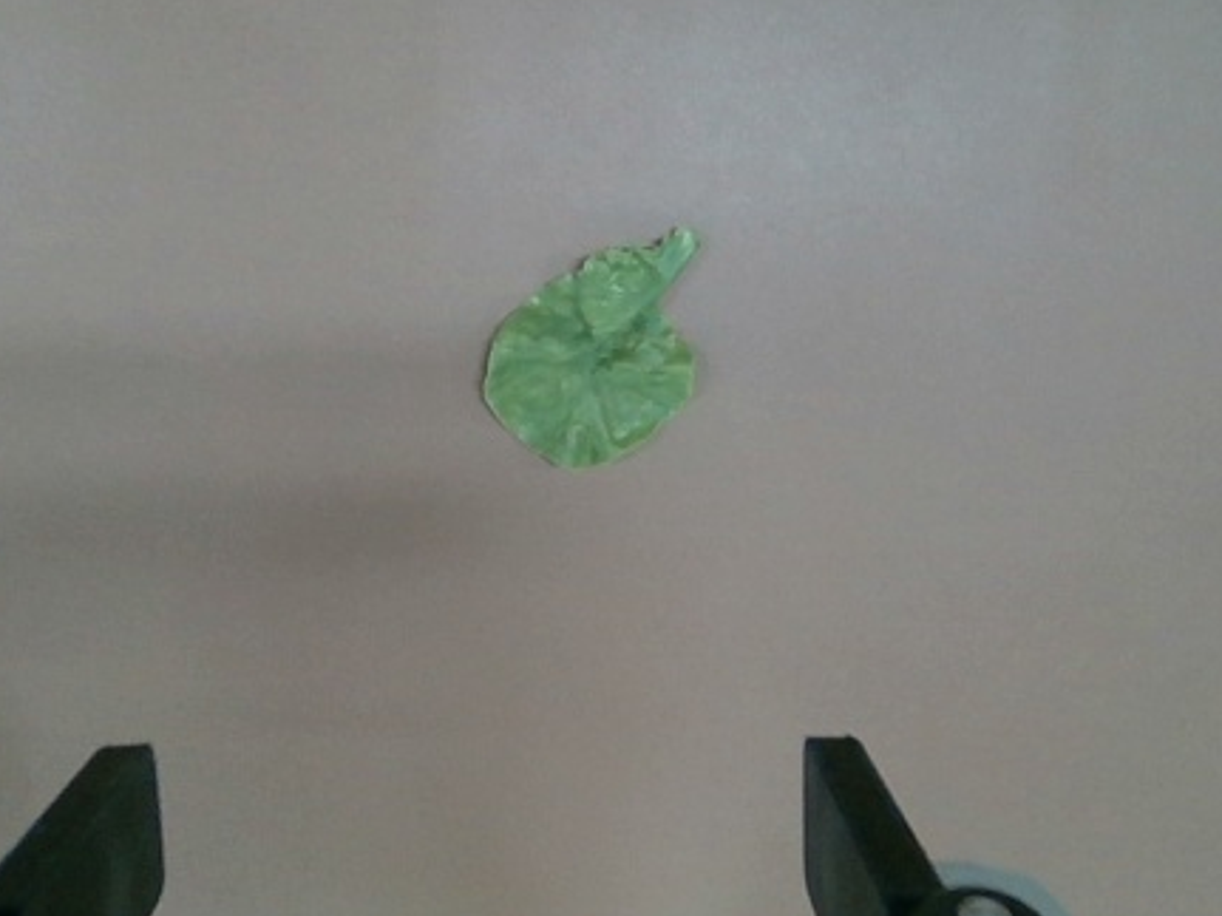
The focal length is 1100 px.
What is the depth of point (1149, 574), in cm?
63.0
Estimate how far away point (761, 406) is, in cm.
62.2
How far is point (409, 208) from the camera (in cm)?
61.2
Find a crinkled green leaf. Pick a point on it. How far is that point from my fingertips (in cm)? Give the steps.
Where the fingertips would meet: at (484, 755), depth: about 16.4 cm
Crinkled green leaf: at (591, 367), depth: about 61.2 cm
Ahead = object depth - fingertip depth = 61.2 - 16.4 = 44.8 cm
Right of the fingertips: about 3.0 cm
Down from the fingertips: about -5.4 cm
Distance = sqrt(ahead^2 + right^2 + down^2) = sqrt(44.8^2 + 3.0^2 + (-5.4)^2) = 45.2 cm
